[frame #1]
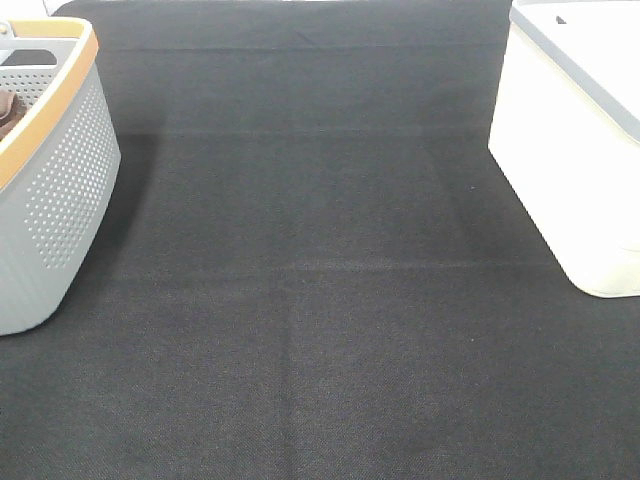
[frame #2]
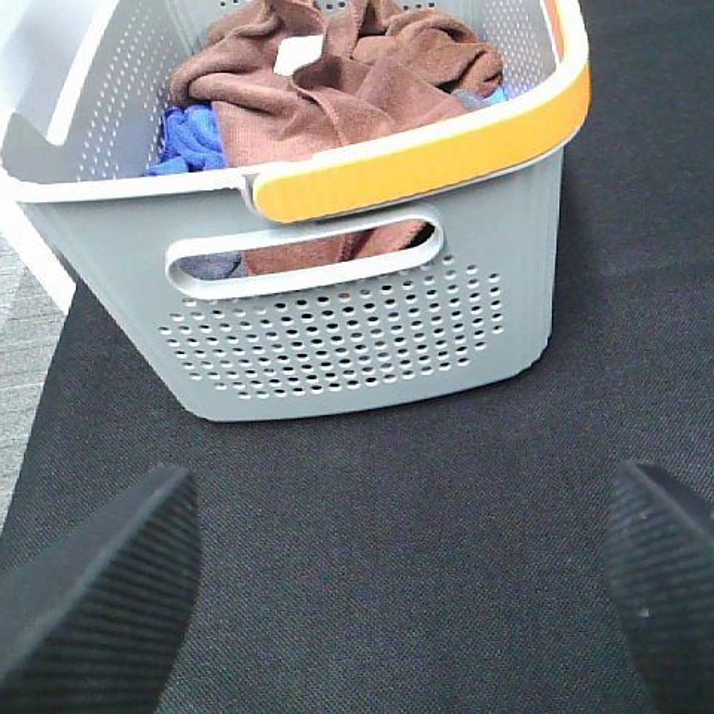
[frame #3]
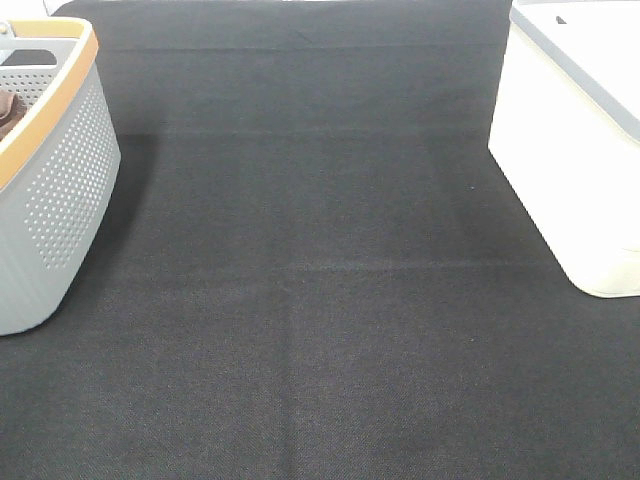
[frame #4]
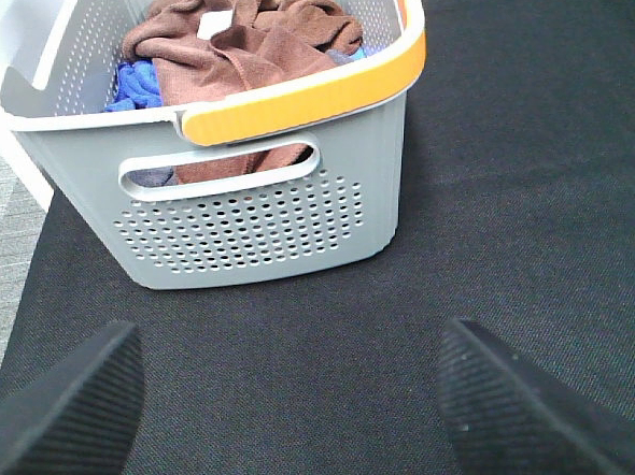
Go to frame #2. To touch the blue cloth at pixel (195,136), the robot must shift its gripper 5 in to the left, 1 in up and 16 in forward.
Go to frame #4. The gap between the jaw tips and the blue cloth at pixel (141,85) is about 17 in.
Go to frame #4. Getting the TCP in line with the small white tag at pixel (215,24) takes 2 in to the left and 3 in up.
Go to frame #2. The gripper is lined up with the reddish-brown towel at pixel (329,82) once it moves 2 in to the left and 2 in up.
